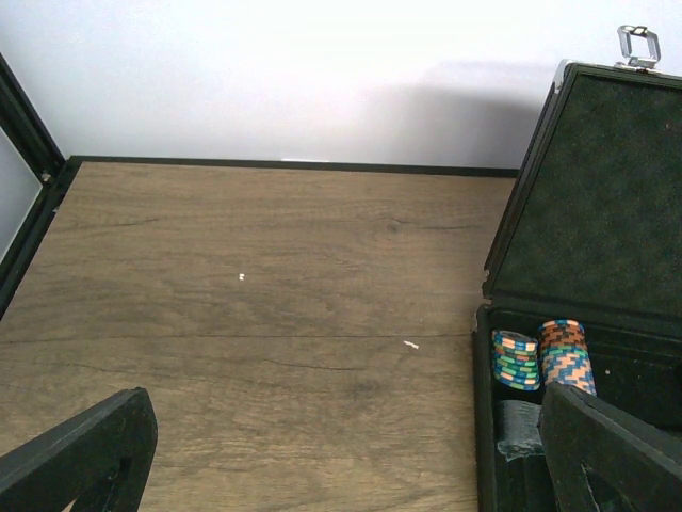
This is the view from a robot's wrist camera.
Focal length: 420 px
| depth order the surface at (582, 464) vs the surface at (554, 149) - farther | the surface at (554, 149) |
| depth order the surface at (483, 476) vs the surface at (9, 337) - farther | the surface at (9, 337) |
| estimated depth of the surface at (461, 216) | 49.9 cm |
